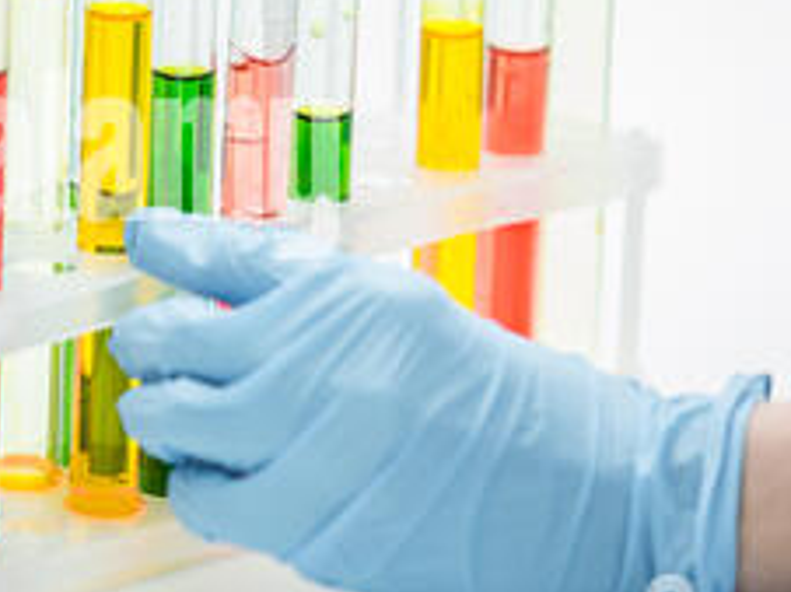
Kindly provide the distance between the orange liquid test tube at (x=519, y=57) and the blue latex glove at (x=421, y=443). Measure in mm. Digits only.
157
depth from camera for the yellow liquid test tube at (x=110, y=190)
Measure in mm. Digits only.
852
Can you measure the yellow liquid test tube at (x=110, y=190) to the green liquid test tube at (x=183, y=75), in mm? Digits only.
36
how far pixel (x=26, y=64) from pixel (x=33, y=310)
Measure in mm. Digits only.
76
distance camera the blue latex glove at (x=421, y=443)
Measure in mm. Digits only.
807
Report the depth value at the orange liquid test tube at (x=519, y=57). Measure in mm. Digits only.
925
Can you estimate how far pixel (x=194, y=103) is from pixel (x=141, y=96), in mm? Digits only.
14
What's the range from the camera to the green liquid test tube at (x=183, y=75), in mm? Digits only.
861
